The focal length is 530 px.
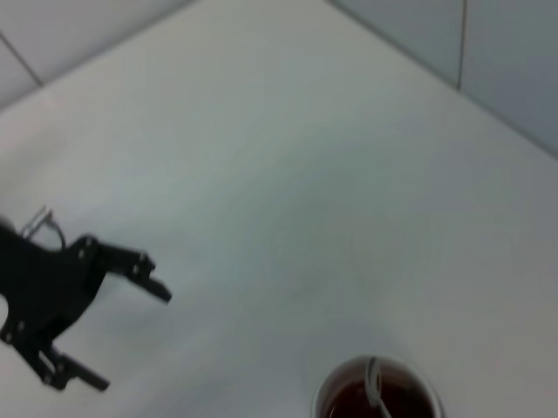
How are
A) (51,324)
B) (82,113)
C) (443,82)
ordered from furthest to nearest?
1. (82,113)
2. (443,82)
3. (51,324)

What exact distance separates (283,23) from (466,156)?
0.329 metres

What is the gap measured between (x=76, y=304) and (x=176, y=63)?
440 mm

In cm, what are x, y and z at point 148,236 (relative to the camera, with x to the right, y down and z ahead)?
(-14.3, 2.8, 55.7)

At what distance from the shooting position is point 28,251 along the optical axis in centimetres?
38.6

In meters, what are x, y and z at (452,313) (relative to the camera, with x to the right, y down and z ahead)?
(0.140, 0.087, 0.444)

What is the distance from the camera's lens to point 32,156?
2.187 ft

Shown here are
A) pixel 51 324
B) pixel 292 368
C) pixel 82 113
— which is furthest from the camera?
pixel 82 113

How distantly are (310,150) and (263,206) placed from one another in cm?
8.6

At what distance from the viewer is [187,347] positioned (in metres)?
0.477

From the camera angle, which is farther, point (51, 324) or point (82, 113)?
point (82, 113)

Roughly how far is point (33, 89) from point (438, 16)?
0.548 m

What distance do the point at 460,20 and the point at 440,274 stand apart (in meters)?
0.251

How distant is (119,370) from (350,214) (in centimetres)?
25.8

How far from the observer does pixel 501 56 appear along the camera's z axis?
1.644 ft

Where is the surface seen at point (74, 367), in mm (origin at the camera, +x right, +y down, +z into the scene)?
(-140, 104, 354)

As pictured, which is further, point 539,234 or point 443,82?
point 443,82

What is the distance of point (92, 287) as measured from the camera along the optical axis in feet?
1.241

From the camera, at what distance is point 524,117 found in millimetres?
526

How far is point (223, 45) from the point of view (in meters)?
0.717

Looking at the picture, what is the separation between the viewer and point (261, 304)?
48.5 centimetres

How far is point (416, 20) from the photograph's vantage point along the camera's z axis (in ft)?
1.919

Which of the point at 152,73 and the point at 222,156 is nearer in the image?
the point at 222,156
